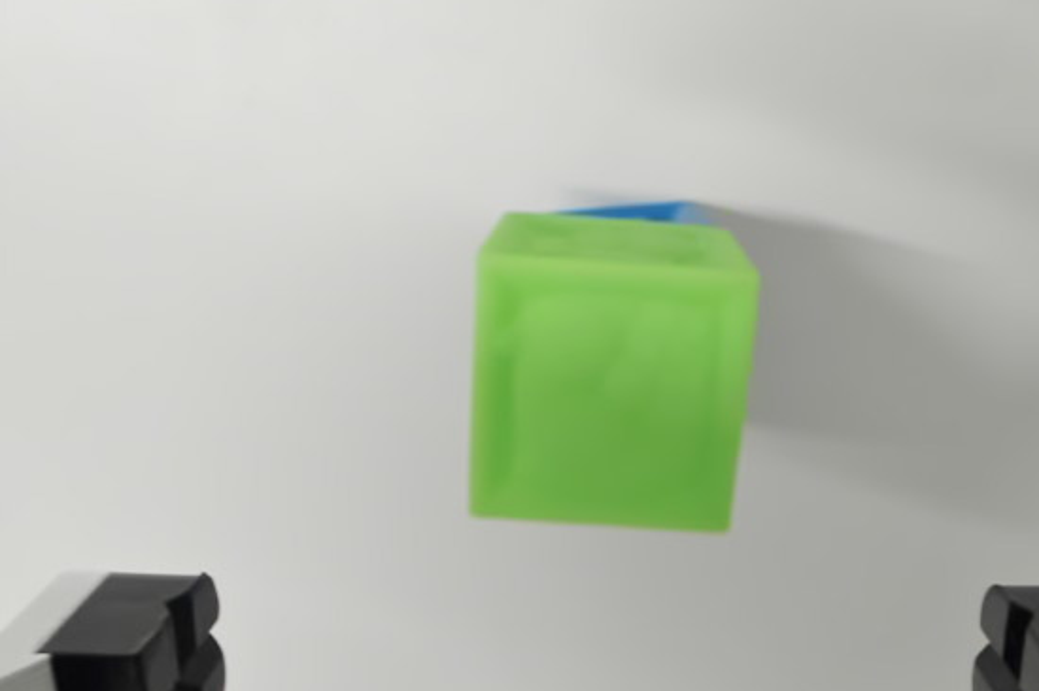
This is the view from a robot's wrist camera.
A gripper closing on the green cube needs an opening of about 0.053 m.
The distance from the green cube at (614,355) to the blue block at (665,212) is 0.093 m.
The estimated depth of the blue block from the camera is 0.270 m.
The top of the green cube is 0.098 m above the tabletop.
